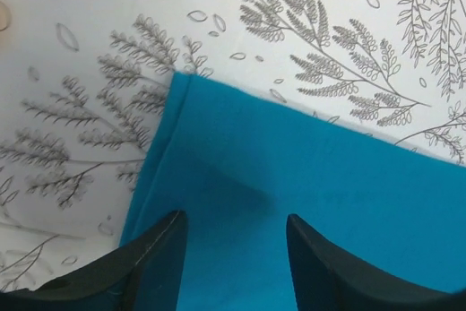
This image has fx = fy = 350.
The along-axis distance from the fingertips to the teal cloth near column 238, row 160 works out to 2.3 cm.
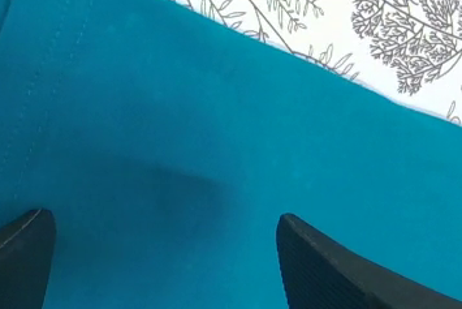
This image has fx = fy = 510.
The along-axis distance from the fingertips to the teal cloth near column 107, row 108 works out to 2.7 cm.
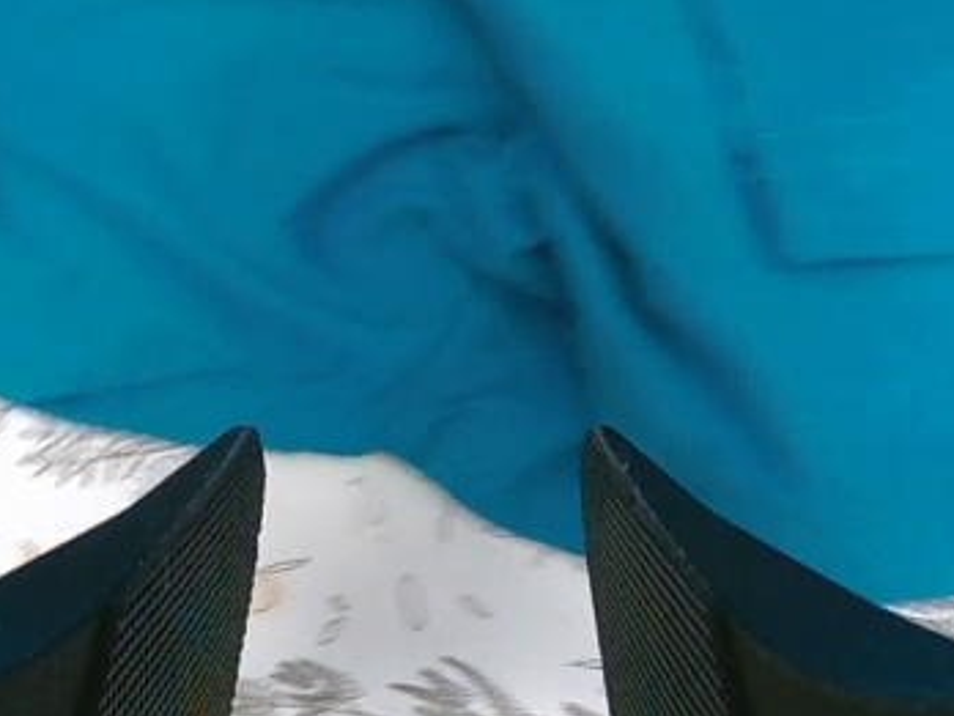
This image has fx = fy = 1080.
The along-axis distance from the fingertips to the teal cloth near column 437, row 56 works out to 9.3 cm.
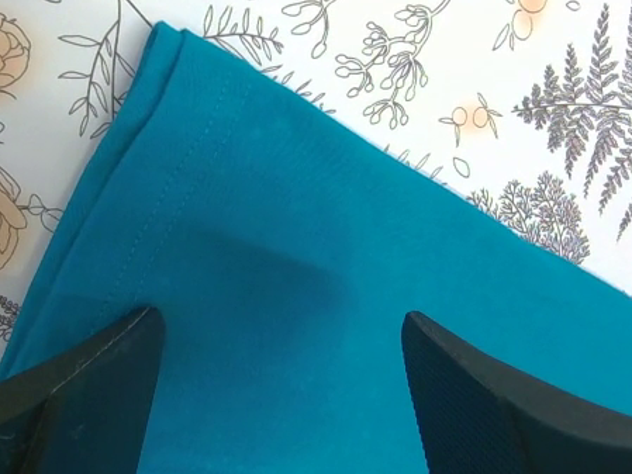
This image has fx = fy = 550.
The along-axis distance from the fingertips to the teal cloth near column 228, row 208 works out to 2.5 cm.
